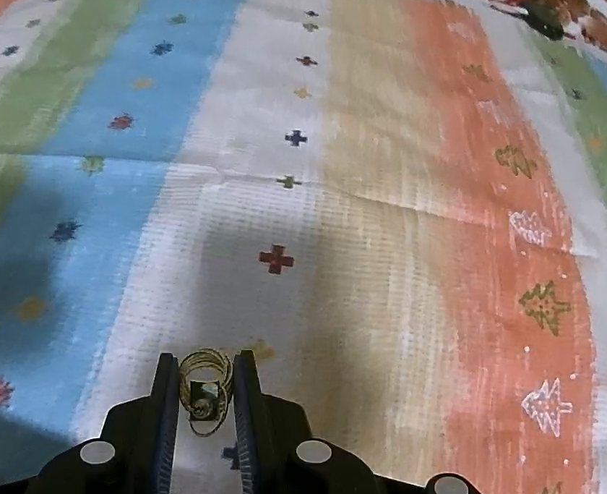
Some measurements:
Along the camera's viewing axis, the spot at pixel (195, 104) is 348 mm out.
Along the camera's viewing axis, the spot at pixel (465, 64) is 438 mm out.
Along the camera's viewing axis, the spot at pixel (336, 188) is 305 mm out.
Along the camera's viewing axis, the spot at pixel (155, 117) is 334 mm out.
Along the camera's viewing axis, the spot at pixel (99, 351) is 223 mm out.
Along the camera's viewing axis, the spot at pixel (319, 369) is 233 mm out.
